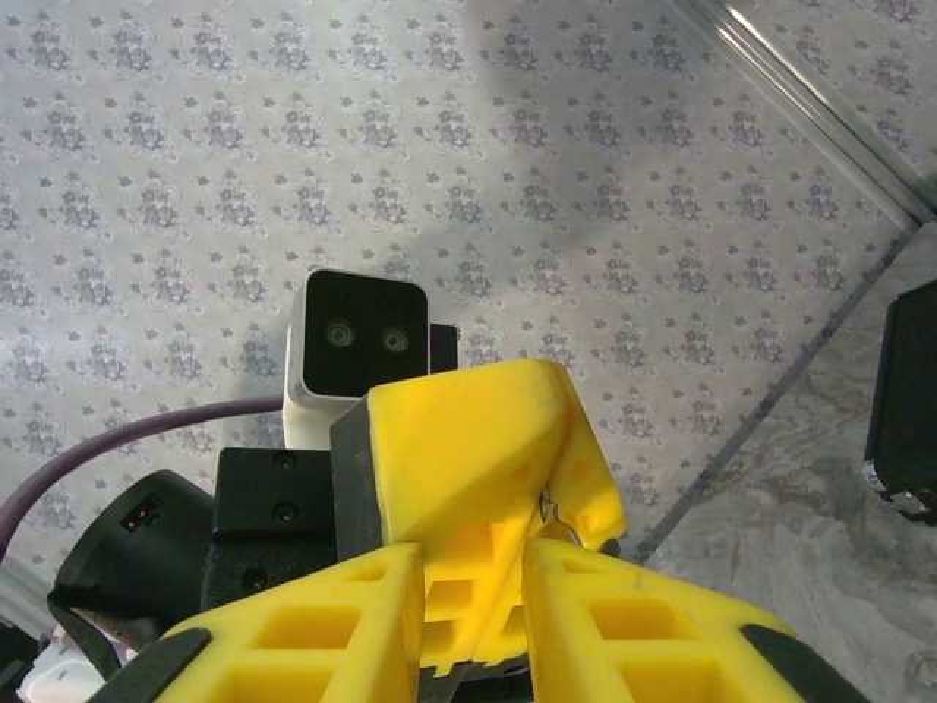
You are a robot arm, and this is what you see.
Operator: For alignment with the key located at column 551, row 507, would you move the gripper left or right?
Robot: Right
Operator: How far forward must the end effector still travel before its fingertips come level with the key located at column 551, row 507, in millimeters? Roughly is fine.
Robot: Approximately 11 mm
